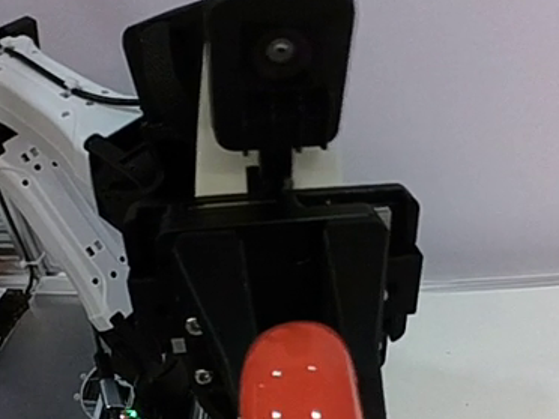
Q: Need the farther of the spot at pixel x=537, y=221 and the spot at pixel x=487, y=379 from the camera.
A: I think the spot at pixel x=537, y=221.
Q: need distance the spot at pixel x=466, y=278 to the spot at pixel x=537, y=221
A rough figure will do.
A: Roughly 5 inches in a straight line.
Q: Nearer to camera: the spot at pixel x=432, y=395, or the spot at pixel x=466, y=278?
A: The spot at pixel x=432, y=395 is nearer the lens.
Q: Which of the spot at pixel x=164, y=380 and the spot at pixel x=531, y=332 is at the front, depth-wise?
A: The spot at pixel x=164, y=380 sits closer.
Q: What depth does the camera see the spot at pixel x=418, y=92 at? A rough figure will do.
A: It's 22 inches away.
